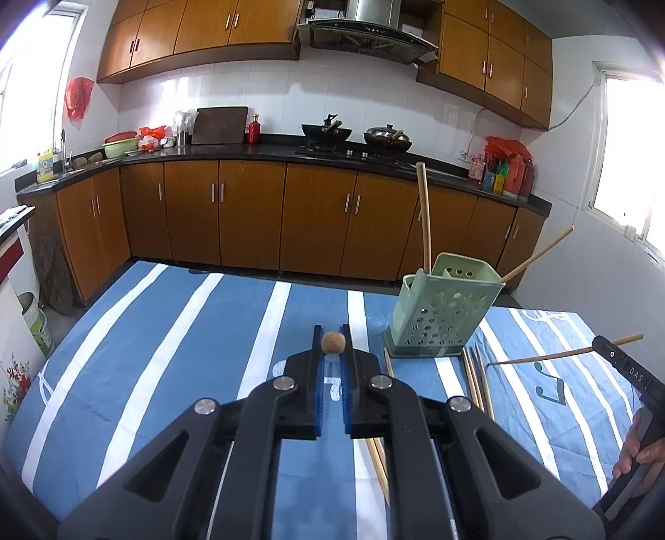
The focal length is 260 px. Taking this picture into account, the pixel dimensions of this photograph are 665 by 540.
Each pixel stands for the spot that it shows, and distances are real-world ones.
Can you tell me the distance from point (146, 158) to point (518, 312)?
6.218ft

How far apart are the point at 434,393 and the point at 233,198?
4.507 ft

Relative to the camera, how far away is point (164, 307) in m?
0.35

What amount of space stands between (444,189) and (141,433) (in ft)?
5.34

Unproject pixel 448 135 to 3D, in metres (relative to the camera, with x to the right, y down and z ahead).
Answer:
(0.944, -1.093, 1.694)

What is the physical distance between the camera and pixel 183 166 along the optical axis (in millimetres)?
1201

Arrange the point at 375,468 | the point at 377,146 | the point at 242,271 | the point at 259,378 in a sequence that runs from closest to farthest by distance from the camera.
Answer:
the point at 375,468 < the point at 259,378 < the point at 377,146 < the point at 242,271

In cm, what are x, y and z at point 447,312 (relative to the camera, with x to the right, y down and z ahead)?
(15.2, 5.4, 30.7)

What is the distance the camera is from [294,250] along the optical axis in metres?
1.53

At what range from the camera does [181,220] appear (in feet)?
4.48

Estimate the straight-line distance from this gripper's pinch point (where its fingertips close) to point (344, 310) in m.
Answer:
0.30

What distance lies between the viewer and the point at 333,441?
227 millimetres

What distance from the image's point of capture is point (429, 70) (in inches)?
49.48

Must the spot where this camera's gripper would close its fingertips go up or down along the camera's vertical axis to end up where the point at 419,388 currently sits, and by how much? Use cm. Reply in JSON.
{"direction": "down", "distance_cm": 12.1}

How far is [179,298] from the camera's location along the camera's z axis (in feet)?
1.24

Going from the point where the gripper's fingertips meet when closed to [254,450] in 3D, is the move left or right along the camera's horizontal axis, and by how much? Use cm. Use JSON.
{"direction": "left", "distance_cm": 1.8}

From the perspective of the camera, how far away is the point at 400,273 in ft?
5.44

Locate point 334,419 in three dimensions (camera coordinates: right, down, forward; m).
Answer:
(0.004, 0.166, 0.252)

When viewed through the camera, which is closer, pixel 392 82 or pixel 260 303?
pixel 260 303

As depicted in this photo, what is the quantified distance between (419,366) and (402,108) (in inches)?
74.94

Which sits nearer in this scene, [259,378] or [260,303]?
[259,378]

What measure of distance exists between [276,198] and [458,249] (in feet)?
3.98

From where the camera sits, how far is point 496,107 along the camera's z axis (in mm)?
1413

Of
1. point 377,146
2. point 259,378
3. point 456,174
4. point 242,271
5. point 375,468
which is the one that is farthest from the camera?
point 456,174

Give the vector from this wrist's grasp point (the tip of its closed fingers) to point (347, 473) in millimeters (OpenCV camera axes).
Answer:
(16, 166, 65)

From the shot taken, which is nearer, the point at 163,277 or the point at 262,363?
the point at 262,363

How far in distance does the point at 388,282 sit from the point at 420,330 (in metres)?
1.43
